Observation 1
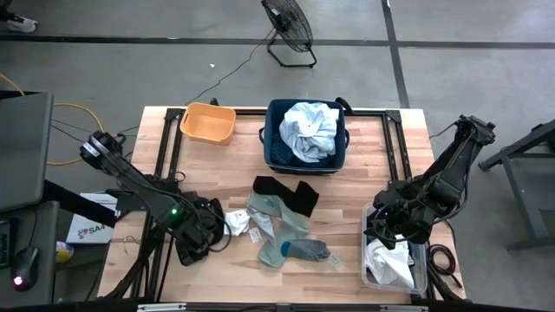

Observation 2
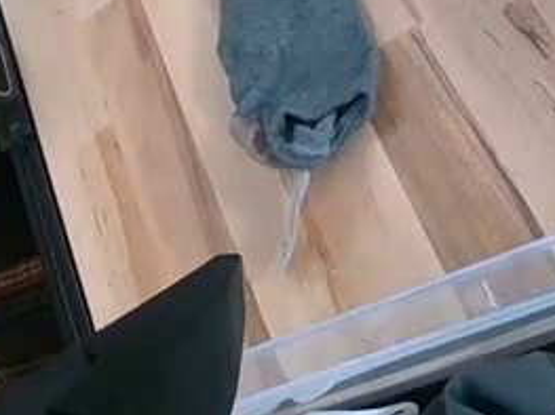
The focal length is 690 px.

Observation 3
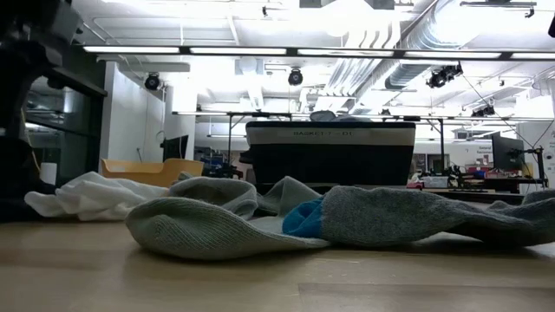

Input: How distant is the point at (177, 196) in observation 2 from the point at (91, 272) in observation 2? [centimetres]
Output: 6.5
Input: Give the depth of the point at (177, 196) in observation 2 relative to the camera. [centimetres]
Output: 35.5
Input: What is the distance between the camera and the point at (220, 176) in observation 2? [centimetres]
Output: 34.3
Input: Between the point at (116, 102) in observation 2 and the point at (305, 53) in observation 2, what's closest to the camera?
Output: point at (305, 53) in observation 2
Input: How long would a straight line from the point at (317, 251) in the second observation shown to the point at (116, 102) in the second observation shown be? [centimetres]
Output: 14.9
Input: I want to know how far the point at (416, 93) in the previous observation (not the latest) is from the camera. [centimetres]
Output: 29.6
